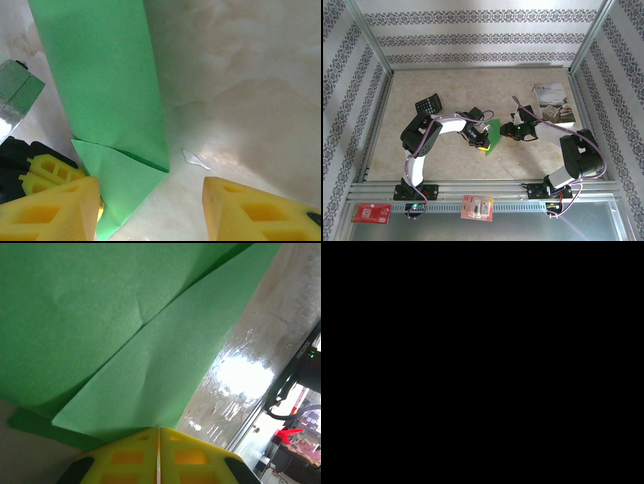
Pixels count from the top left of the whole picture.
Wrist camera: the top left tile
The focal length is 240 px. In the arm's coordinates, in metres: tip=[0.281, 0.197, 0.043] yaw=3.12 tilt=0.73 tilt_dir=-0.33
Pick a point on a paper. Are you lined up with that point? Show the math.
Paper: at (99, 66)
Spot straight below the gripper: (194, 157)
Gap right in the picture ≈ -0.056 m
Gap up in the picture ≈ 0.043 m
Picture right, in the arm's axes = (cos(yaw), sin(yaw)) = (cos(3.12), sin(3.12)) = (-1.000, 0.022)
Picture up, in the arm's axes = (-sin(yaw), cos(yaw)) = (-0.022, -1.000)
Move = gap right × picture right + gap up × picture up = -0.056 × (-1.000, 0.022) + 0.043 × (-0.022, -1.000) = (0.055, -0.044) m
Target = tip + move = (0.281, 0.197) + (0.055, -0.044) = (0.336, 0.153) m
Length of the move = √(0.055² + (-0.044)²) = 0.070 m
Lined up (within 0.02 m)? 0.070 ≥ 0.02, so no
